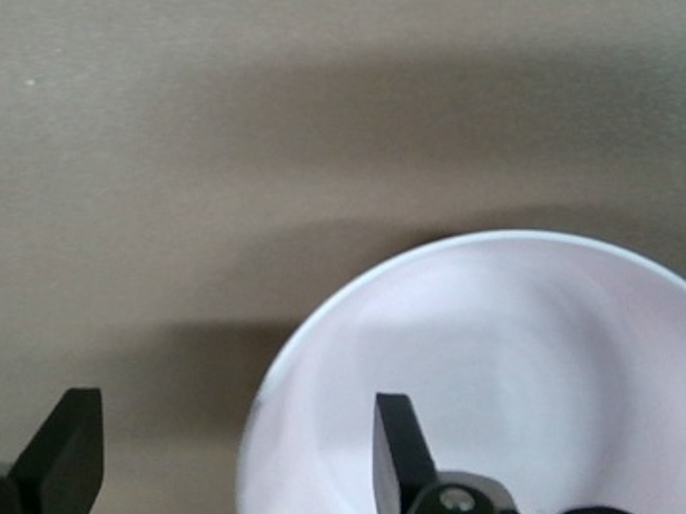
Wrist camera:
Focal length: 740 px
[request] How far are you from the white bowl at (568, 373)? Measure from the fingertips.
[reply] 91 mm
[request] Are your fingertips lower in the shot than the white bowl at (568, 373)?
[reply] yes
